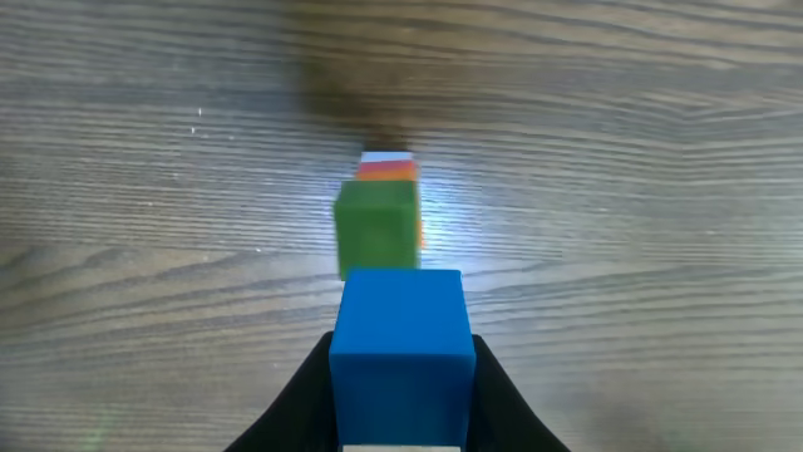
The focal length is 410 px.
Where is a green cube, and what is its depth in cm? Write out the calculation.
Location: (375, 226)
Endpoints: (337, 231), (417, 224)
Span in pixels = √((417 − 337)² + (231 − 224)²) = 80 px
True span ≈ 2.5 cm
Distance from the camera = focal length × true span ÷ span in pixels = 410 × 2.5 ÷ 80 = 12.8 cm
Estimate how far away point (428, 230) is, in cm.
23.5
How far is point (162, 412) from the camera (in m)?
0.281
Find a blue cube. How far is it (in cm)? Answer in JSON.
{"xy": [402, 329], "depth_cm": 8.5}
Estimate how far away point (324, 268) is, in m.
0.243
